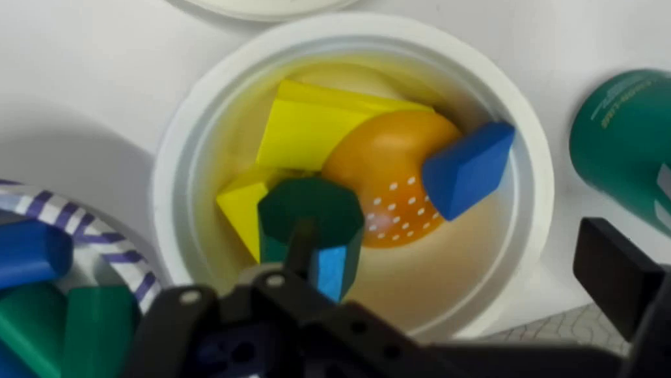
Q1. How far apart are the white bowl @ (437, 280) and the green block @ (320, 201) in real space, point to point?
A1. My estimate is 7.5 cm.

Q2. Report the point-to-point distance between the blue block @ (469, 168) and pixel (21, 246).
A2. Looks like 19.7 cm.

Q3. distance pixel (56, 258) and pixel (516, 133)
A3. That's roughly 21.1 cm.

Q4. Is the green block @ (320, 201) nearer to the camera than the white bowl @ (437, 280), or the other way round?
A4. Should be the green block.

Q5. The blue block @ (469, 168) — depth?
A5. About 17.7 cm.

Q6. How much is the distance from pixel (53, 188) to pixel (288, 176)?
A6. Roughly 12.9 cm in a straight line.

